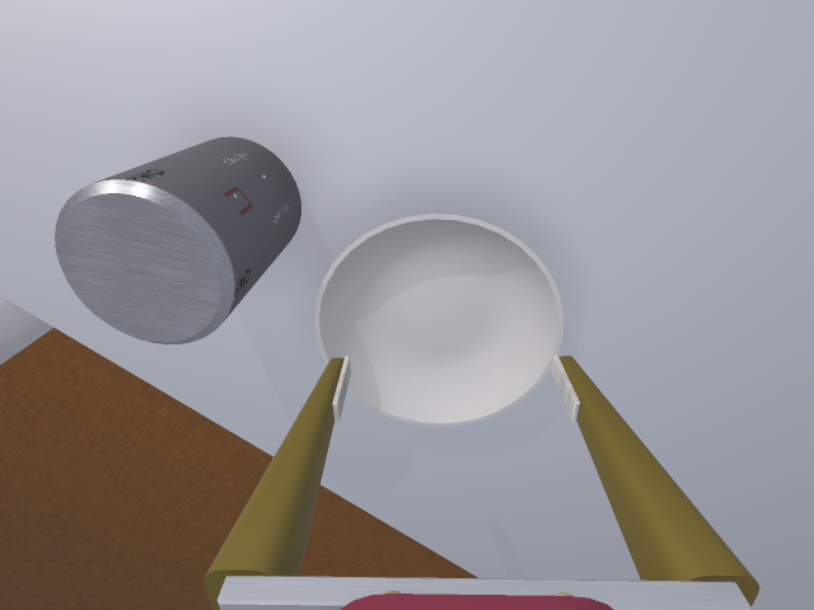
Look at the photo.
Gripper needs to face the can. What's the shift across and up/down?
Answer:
10.6 centimeters to the left / 4.8 centimeters up.
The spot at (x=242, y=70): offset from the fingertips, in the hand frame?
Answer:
11.0 centimeters to the left / 10.6 centimeters up / 12.1 centimeters forward.
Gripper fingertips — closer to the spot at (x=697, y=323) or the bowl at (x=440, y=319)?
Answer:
The bowl.
